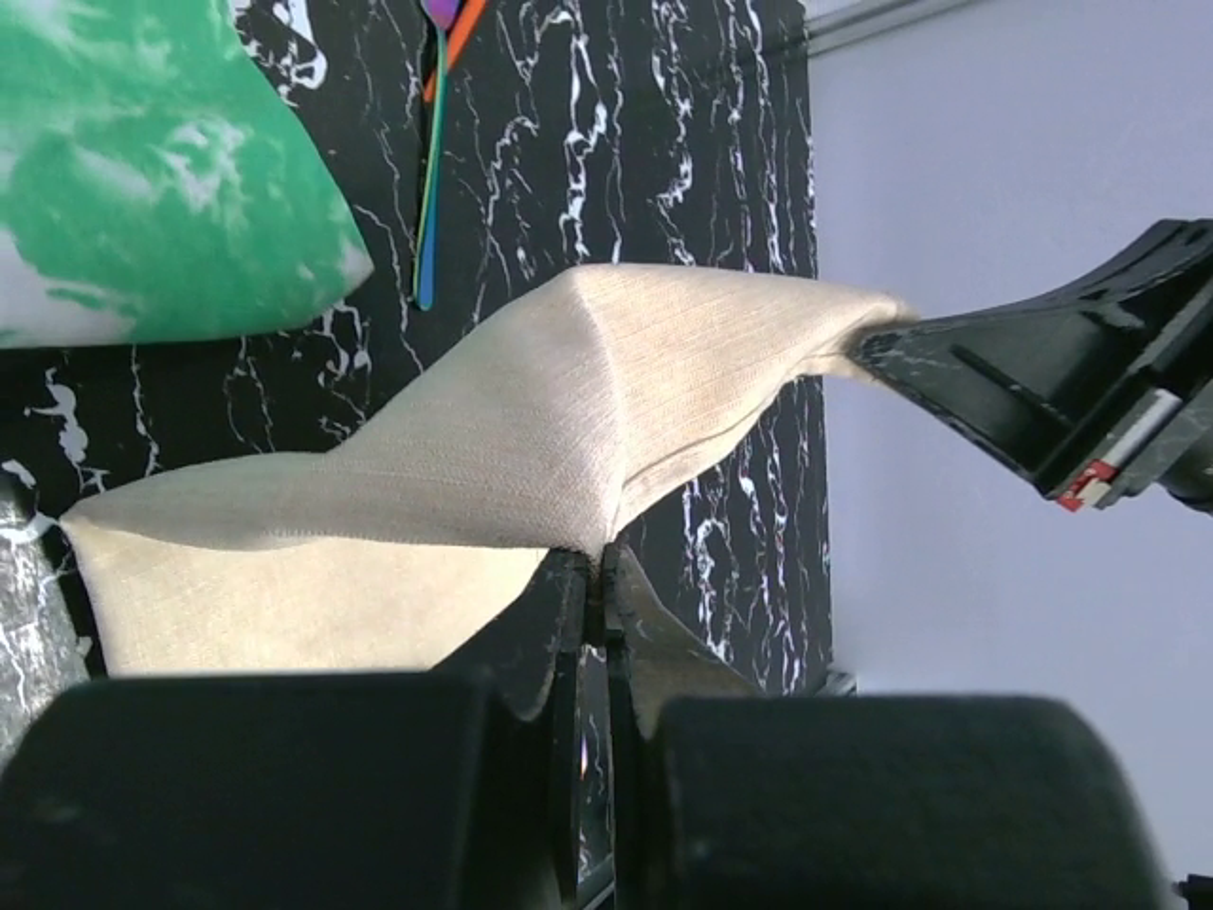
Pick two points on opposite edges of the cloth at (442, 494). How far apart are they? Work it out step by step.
Real span ≈ 31.8 cm
Edges: (107, 653), (871, 292)
Span in pixels = √((871 − 107)² + (653 − 292)²) = 845 px
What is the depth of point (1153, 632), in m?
0.695
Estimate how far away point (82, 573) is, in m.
0.269
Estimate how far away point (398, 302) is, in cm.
38.0
